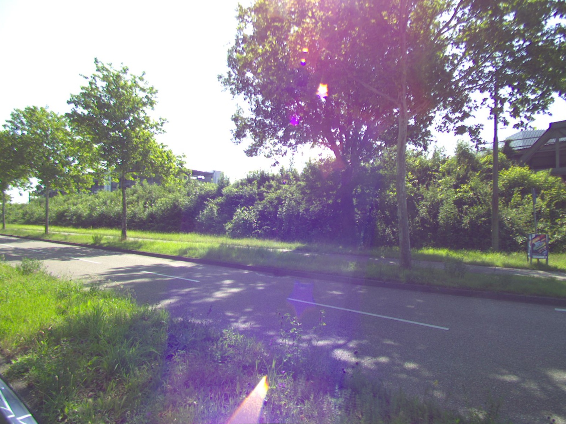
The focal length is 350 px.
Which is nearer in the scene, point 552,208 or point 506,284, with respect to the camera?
point 506,284

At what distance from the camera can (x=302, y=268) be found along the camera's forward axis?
11.6 meters

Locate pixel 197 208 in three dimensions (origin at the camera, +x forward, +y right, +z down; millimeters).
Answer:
(37414, -9172, -294)

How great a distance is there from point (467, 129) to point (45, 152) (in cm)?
3291

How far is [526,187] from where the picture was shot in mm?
21164

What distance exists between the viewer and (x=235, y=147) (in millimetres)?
24066

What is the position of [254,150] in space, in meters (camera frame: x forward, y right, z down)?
(24.19, -2.00, -4.11)

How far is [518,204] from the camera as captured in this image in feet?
66.2

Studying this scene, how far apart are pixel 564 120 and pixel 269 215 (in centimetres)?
2167

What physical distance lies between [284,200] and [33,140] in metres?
21.2

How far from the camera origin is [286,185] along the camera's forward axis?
111 ft

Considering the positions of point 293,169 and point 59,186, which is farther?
point 293,169

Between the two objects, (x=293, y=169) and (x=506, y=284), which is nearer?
(x=506, y=284)

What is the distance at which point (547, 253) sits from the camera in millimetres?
13158

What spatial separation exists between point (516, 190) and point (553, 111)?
40.7 feet

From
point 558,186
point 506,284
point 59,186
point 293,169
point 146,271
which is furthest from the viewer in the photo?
point 293,169

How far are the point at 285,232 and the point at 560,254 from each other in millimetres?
16640

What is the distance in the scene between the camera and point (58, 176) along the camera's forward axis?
28.6 metres

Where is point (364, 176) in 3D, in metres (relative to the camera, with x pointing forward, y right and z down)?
(20.99, 4.79, -2.05)

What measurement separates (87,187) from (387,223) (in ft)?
92.8

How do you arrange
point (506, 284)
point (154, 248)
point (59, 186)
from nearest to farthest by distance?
point (506, 284), point (154, 248), point (59, 186)

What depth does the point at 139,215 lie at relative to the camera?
42.0m

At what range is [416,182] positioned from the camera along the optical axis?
25.3 m
